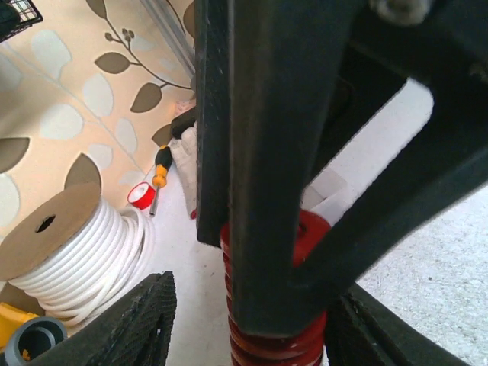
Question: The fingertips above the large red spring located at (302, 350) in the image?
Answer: Yes.

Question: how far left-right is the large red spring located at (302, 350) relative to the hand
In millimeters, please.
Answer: Right: 13 mm.

